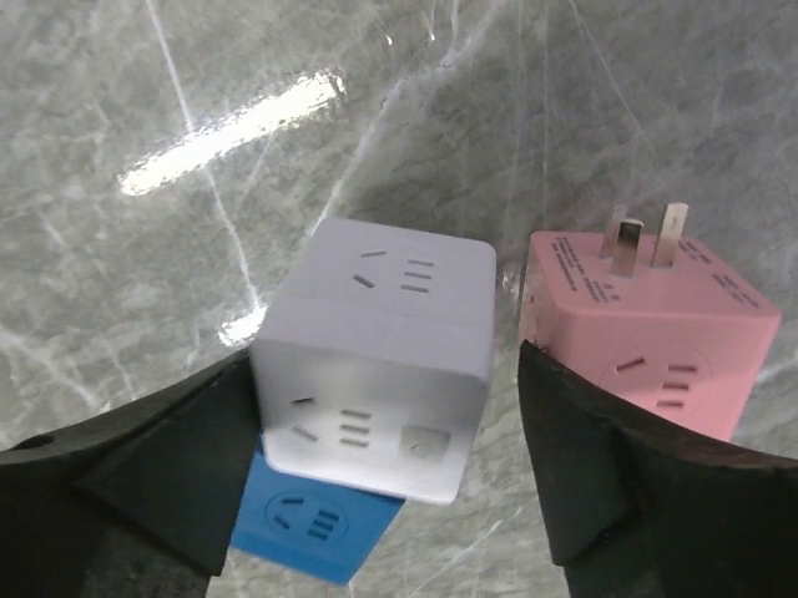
**Question:** To keep a tool well away from the blue cube at (x=312, y=523), on which side of the pink cube at (x=650, y=336) should it wait, right or left in the image?
**Answer:** right

**Question:** Would the pink cube at (x=650, y=336) get closer to the centre if the camera's view shifted right?
**Answer:** yes

**Question:** Measuring distance in pixels from the image's bottom edge, which of the pink cube at (x=650, y=336) or the blue cube at (x=312, y=523) is farther?
**Answer:** the pink cube

**Question:** In top-left-origin pixel coordinates, is the y of the blue cube at (x=312, y=523) minus the y of the pink cube at (x=650, y=336) positive or negative?
**Answer:** positive

